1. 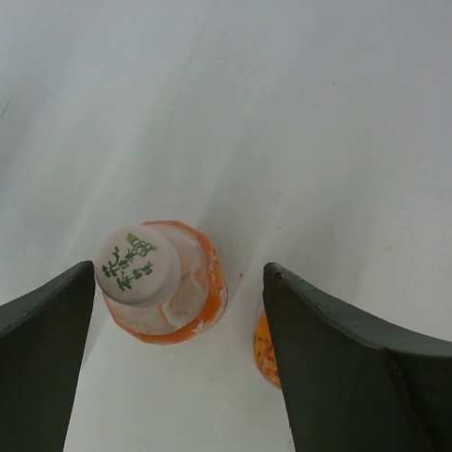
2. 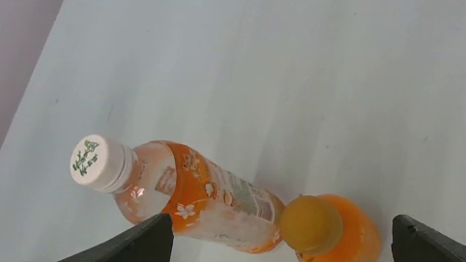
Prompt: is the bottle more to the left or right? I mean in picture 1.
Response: left

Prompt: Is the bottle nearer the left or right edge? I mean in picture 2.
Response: right

